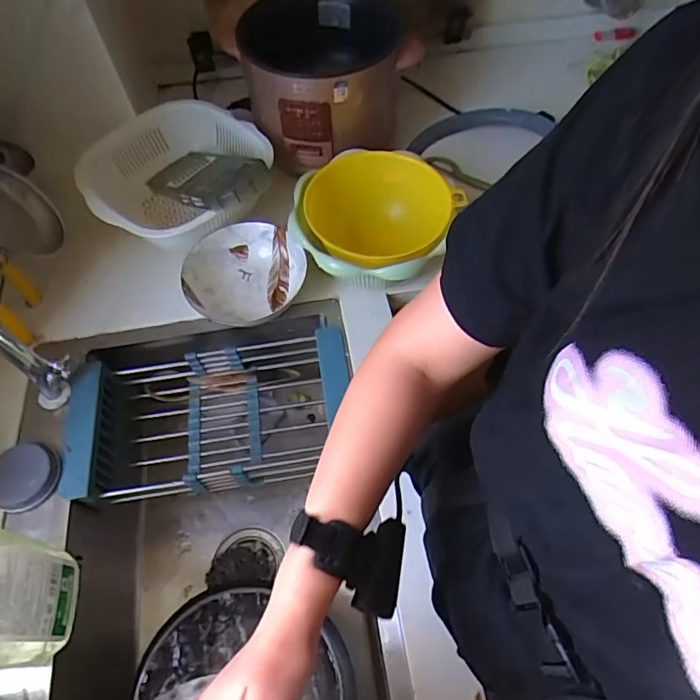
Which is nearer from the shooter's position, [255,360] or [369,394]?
[369,394]

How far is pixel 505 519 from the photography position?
1.170 ft

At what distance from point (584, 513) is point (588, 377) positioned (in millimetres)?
77

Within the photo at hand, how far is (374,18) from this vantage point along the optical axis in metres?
0.926

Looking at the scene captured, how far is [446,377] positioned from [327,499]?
0.418 feet

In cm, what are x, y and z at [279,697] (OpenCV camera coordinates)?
(-4.4, 21.8, 31.7)

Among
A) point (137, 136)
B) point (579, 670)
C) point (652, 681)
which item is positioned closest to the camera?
point (652, 681)

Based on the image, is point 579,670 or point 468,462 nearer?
point 579,670

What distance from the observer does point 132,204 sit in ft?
2.663

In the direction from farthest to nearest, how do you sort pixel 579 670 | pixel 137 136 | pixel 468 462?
pixel 137 136 > pixel 468 462 > pixel 579 670

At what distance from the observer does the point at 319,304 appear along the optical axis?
0.769 meters

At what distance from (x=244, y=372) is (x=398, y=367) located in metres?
0.452

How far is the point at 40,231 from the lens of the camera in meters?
0.731

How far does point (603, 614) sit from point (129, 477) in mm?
618

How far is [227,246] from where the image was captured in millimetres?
772

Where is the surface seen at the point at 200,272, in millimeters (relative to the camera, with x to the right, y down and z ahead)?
(-219, -113, 739)

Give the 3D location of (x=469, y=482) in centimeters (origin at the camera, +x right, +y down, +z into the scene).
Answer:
(10.2, 11.3, 43.4)

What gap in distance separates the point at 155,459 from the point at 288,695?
1.564ft

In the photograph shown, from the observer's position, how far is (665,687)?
25.5 cm

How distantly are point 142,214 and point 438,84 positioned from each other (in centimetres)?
68.6

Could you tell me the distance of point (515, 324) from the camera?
0.309 metres

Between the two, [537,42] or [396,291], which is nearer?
[396,291]

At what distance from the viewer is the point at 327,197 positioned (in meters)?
0.775
